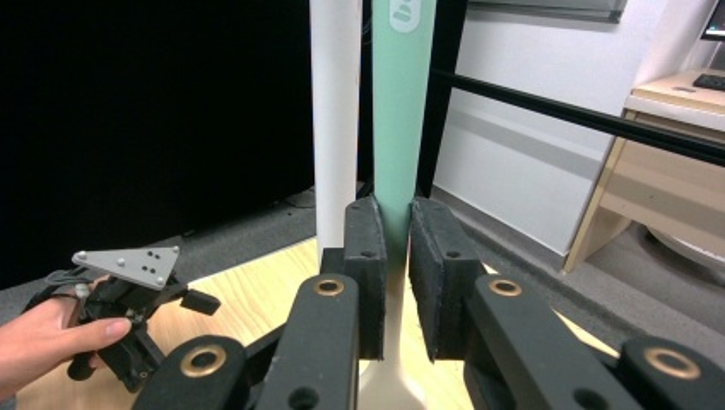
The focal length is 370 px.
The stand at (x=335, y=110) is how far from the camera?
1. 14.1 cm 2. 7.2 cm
1.
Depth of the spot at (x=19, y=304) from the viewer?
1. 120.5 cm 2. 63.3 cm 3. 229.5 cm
1.
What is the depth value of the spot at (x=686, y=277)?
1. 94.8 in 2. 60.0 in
2.
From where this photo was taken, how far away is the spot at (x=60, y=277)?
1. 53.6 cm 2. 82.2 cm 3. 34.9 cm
3.
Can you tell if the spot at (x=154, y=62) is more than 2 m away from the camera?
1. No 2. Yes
1.
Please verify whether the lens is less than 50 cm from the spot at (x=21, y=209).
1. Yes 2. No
2.
